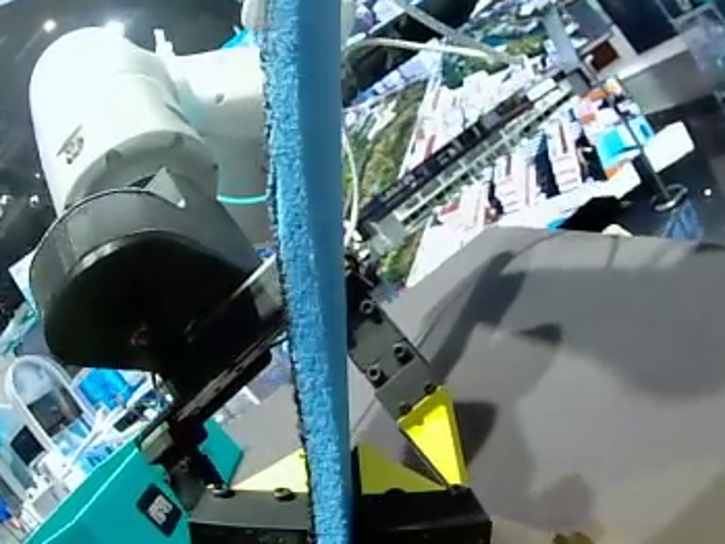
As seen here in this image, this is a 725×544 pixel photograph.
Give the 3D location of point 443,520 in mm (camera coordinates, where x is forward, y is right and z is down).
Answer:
(73, 15, 47)

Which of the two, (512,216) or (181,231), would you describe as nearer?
(181,231)

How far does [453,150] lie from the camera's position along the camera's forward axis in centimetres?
228.6

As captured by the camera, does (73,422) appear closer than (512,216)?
No

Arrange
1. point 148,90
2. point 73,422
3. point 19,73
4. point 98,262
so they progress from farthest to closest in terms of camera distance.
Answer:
1. point 73,422
2. point 19,73
3. point 148,90
4. point 98,262

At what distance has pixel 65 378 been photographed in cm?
487.1

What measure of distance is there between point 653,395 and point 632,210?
2374 mm

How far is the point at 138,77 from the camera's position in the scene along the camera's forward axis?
220 mm

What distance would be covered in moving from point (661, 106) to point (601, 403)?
3.620 meters

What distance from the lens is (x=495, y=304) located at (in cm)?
51.9

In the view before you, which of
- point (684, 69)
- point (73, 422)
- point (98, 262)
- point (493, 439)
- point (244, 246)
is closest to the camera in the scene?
point (98, 262)

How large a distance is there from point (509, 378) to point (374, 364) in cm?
23.6

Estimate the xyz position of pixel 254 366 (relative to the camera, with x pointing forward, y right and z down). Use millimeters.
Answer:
(189, -48, 42)

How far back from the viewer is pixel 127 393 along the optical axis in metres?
5.380

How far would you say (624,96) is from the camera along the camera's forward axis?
81.67 inches

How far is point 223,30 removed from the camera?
500.2cm

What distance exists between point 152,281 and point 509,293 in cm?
45.2

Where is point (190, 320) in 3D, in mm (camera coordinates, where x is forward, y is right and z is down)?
(169, -70, 20)

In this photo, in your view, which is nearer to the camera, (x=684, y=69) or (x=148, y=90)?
(x=148, y=90)

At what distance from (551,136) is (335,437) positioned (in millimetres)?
2476

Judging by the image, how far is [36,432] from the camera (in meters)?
4.043

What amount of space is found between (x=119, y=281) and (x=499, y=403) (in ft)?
0.977

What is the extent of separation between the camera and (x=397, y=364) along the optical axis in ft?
0.505
